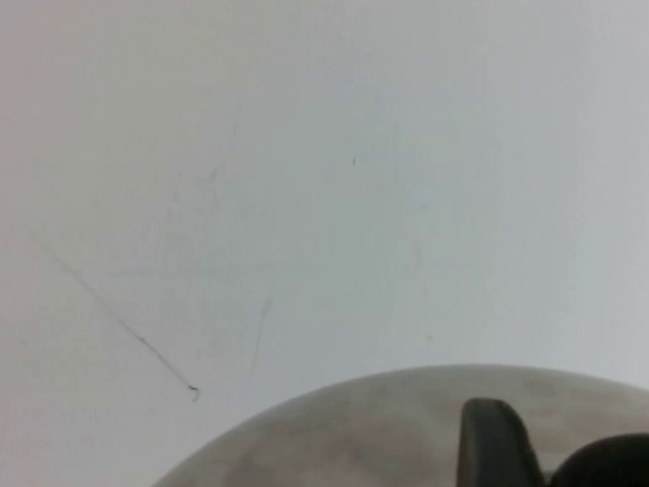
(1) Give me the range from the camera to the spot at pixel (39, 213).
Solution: It's roughly 351 millimeters from the lens.
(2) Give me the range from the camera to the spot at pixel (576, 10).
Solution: It's roughly 517 millimeters from the lens.
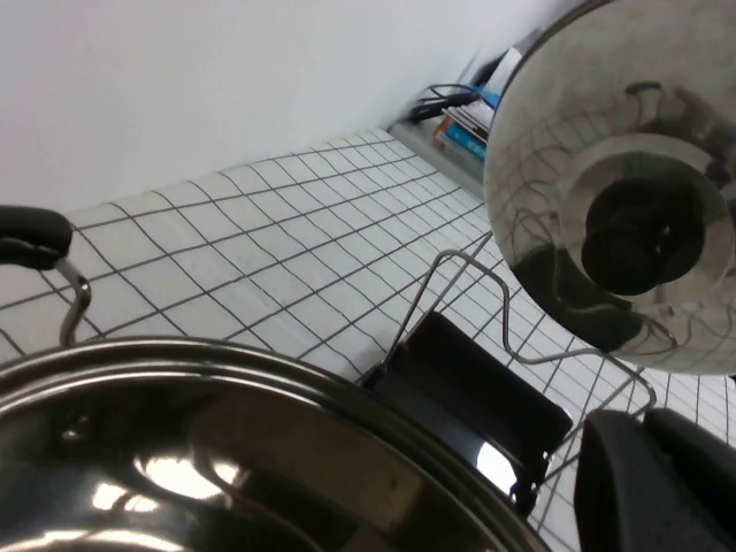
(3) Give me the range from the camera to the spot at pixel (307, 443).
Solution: It's roughly 277 millimeters from the lens.
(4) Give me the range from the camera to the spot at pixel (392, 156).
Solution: It's roughly 1021 millimeters from the lens.
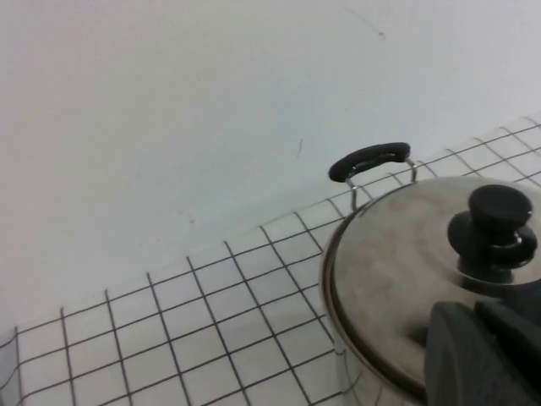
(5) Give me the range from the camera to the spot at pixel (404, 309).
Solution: It's roughly 334 millimeters from the lens.
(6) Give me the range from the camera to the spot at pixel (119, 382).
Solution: It's roughly 494 millimeters from the lens.
